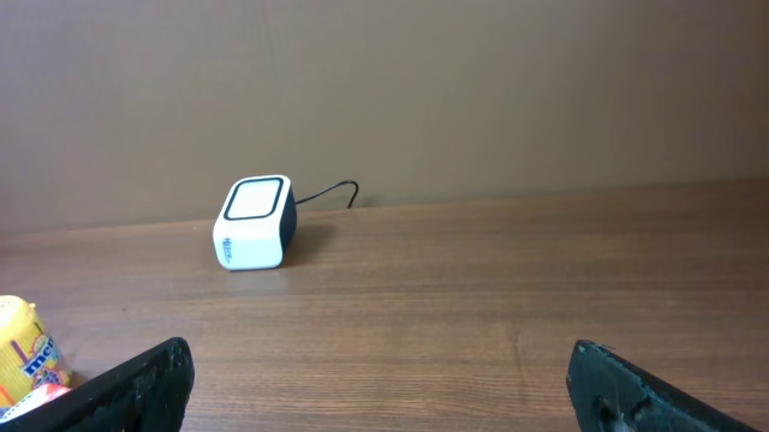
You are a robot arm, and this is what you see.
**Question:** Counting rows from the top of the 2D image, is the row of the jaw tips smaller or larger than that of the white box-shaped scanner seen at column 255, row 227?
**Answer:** larger

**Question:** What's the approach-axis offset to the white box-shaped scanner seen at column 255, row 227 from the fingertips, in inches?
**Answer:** 14.4

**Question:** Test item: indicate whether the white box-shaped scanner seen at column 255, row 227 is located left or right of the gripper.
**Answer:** left

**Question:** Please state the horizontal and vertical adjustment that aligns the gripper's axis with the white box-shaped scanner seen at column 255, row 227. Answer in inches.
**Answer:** left: 6.3 / down: 5.8

